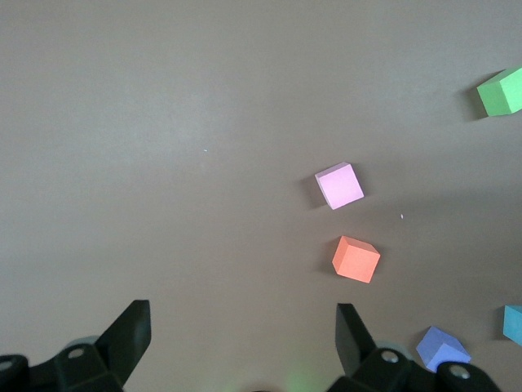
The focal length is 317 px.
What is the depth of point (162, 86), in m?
0.588
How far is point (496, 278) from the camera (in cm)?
63.0
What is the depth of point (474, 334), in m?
0.653
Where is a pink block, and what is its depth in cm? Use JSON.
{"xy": [338, 185], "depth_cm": 54.8}
